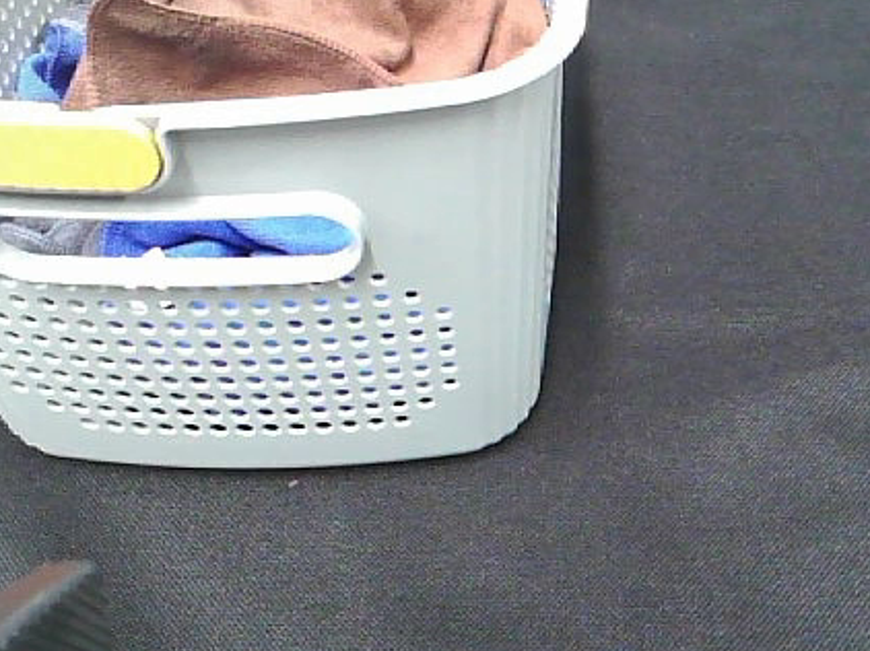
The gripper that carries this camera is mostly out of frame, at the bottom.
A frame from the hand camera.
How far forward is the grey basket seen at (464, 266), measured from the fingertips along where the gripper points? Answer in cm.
Roughly 22.5 cm.
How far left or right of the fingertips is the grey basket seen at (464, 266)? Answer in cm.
Should be 1.5 cm left.
